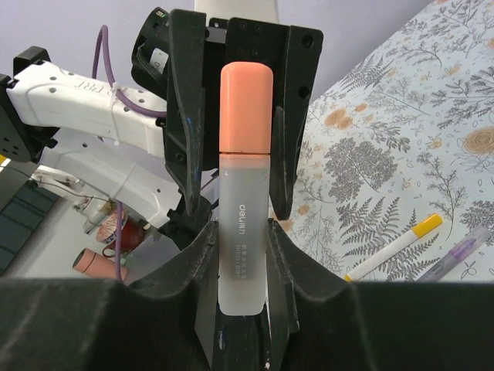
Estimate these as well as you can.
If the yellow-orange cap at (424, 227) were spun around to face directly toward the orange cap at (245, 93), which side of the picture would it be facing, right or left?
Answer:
left
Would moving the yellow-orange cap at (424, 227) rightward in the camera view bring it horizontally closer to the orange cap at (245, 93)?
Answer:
no
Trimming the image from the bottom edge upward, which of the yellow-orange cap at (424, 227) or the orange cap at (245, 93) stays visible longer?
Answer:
the orange cap
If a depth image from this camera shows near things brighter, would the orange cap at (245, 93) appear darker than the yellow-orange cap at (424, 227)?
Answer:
no
